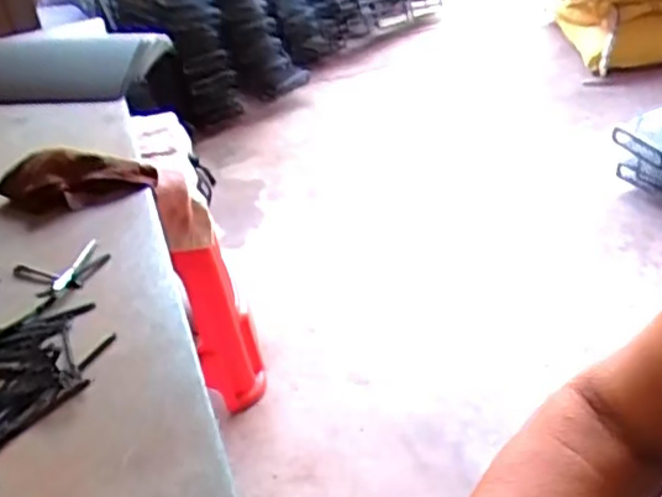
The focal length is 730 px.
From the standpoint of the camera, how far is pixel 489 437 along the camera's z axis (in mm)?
1234

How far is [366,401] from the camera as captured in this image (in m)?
1.305

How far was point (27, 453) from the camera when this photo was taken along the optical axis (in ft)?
1.960

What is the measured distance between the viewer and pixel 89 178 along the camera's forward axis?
0.857 m

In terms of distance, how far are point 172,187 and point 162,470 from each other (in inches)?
22.48

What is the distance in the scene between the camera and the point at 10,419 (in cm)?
61.7

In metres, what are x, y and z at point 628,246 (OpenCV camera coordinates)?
(0.632, -0.004, 1.571)

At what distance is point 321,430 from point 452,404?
23.3 cm

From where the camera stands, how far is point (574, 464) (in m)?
0.348

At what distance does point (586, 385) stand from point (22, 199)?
0.690 meters

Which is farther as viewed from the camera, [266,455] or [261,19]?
[261,19]

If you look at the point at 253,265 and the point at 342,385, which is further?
the point at 253,265

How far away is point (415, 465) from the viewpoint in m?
1.204

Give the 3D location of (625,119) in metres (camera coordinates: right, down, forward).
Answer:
(0.769, -0.337, 1.928)

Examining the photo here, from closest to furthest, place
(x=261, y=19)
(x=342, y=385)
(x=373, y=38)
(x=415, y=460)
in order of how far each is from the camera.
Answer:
(x=415, y=460)
(x=342, y=385)
(x=261, y=19)
(x=373, y=38)

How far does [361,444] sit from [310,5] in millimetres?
1129

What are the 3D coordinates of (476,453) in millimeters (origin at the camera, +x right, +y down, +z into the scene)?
(240, 338, 1217)

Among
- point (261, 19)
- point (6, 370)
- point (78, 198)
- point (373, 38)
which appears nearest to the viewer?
point (6, 370)

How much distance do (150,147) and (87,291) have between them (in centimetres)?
44.1

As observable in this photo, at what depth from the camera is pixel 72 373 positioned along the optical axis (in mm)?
644

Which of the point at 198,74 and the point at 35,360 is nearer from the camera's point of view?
the point at 35,360

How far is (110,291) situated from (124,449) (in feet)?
0.639

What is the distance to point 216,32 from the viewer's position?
1723mm
